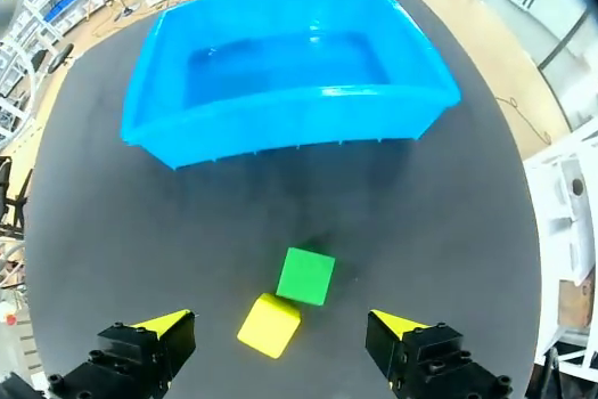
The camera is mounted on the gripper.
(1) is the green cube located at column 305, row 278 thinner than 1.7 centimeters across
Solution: no
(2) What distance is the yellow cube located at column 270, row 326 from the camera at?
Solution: 13.6 centimeters, roughly.
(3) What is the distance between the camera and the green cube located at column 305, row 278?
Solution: About 14.0 centimeters.
